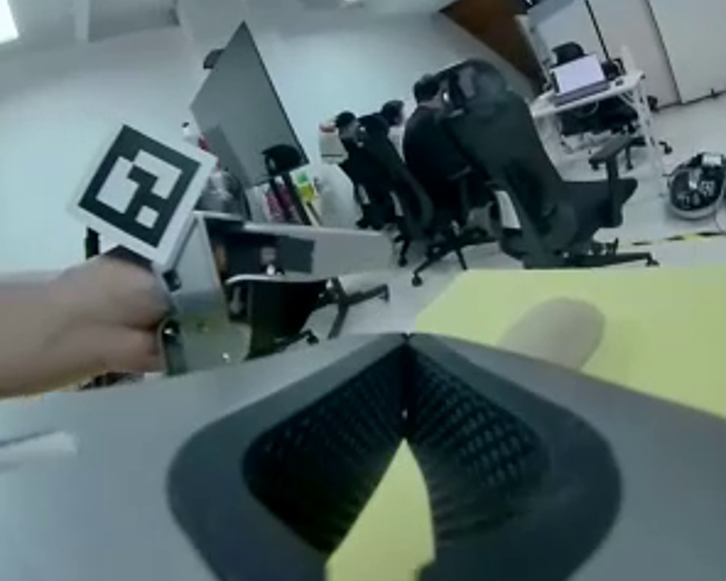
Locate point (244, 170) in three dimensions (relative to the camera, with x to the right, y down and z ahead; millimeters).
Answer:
(-771, -719, 2235)

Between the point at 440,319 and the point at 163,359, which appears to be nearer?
the point at 163,359

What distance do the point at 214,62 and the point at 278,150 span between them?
735 mm

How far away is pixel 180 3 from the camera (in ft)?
8.508

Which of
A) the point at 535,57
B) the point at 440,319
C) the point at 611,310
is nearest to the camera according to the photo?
the point at 611,310

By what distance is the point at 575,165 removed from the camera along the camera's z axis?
284.8cm

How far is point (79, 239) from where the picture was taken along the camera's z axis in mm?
2566

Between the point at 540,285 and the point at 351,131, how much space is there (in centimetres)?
218.7

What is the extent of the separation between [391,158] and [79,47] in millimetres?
2892

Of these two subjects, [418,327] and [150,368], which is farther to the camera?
[418,327]

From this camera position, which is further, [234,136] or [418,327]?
[234,136]

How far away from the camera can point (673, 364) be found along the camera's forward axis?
0.300 metres

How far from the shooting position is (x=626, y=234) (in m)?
1.713

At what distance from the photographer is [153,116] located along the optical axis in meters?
2.779

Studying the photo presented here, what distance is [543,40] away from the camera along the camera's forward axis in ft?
11.598

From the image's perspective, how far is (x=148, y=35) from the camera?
2630 millimetres

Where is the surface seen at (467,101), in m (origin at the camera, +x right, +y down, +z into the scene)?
(0.350, -0.622, 1.093)

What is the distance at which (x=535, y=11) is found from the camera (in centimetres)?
333.7

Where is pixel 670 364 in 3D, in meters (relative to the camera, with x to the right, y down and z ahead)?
(0.288, 0.094, 0.303)

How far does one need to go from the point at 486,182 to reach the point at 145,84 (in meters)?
3.057

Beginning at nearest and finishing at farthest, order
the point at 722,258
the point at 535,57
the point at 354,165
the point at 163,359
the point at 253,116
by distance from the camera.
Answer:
the point at 163,359, the point at 722,258, the point at 253,116, the point at 354,165, the point at 535,57

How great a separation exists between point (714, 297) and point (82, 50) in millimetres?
3960

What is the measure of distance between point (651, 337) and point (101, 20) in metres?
4.060
